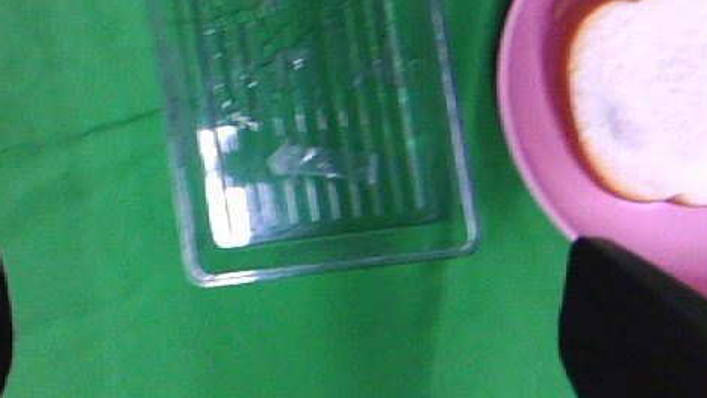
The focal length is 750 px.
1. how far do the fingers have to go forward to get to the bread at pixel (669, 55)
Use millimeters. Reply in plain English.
Looking down the gripper's axis, the fingertips are behind the bread at pixel (669, 55) by 231 mm.
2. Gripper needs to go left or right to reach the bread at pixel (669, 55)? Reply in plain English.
From the hand's current position, the bread at pixel (669, 55) is to the right.
